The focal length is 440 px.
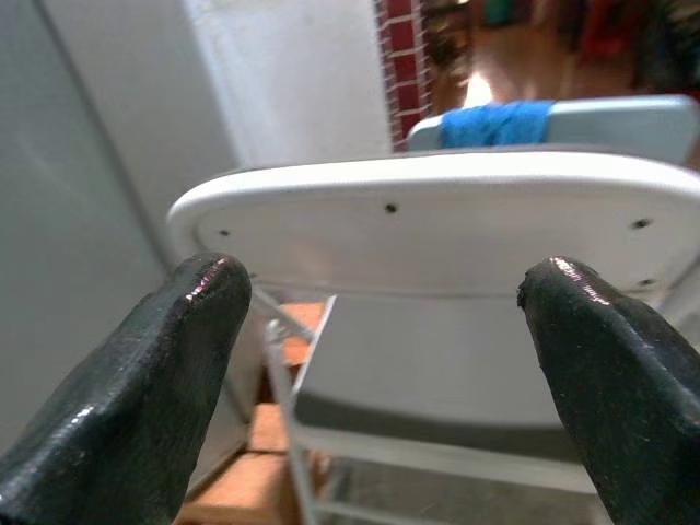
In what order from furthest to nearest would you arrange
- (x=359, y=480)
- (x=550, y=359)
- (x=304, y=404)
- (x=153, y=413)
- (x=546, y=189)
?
(x=359, y=480)
(x=304, y=404)
(x=546, y=189)
(x=550, y=359)
(x=153, y=413)

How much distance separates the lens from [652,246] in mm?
253

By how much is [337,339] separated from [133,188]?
31.3 centimetres

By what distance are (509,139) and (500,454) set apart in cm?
37.6

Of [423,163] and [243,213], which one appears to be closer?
[423,163]

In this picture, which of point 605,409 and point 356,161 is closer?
point 605,409

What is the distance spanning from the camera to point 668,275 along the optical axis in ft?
0.911

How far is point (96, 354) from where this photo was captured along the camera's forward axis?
0.064 m

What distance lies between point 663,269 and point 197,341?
29.8 centimetres

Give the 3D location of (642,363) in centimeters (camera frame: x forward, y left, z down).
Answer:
(6.4, -4.3, 1.5)

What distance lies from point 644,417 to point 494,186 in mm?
181

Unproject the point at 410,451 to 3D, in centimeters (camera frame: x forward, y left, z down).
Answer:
(47.1, -6.6, 20.5)

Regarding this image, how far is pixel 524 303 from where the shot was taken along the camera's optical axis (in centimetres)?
10.3

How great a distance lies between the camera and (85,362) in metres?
0.063

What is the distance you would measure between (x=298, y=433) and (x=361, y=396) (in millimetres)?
88

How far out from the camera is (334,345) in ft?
1.959

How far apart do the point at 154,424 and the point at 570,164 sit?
0.726ft

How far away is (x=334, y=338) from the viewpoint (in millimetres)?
606

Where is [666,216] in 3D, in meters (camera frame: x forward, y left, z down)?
(0.227, -0.165, -0.023)

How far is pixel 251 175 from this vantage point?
0.282 meters

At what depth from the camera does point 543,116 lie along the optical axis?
541 mm

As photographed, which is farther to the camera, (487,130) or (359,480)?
(359,480)

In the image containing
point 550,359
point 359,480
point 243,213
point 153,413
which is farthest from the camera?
point 359,480
